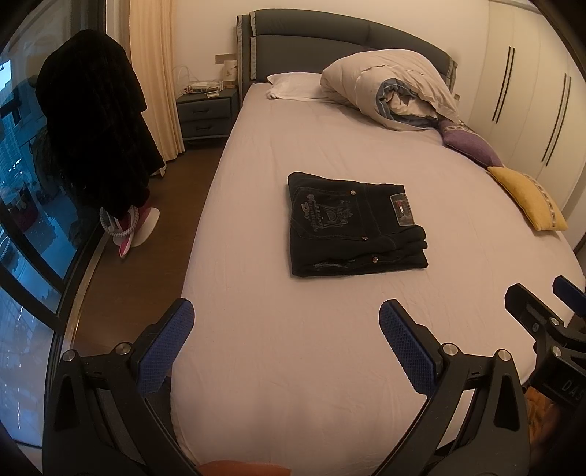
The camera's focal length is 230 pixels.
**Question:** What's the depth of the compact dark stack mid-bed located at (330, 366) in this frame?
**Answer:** about 26.4 cm

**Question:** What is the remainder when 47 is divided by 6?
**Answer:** The remainder is 5.

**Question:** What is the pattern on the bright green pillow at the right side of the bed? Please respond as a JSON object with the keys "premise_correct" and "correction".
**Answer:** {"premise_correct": false, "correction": "The bright pillow at the right side of the bed is yellow, not green."}

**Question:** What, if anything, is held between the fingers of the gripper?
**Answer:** Nothing; the gripper is empty.

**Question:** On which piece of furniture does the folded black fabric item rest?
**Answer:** On the bed.

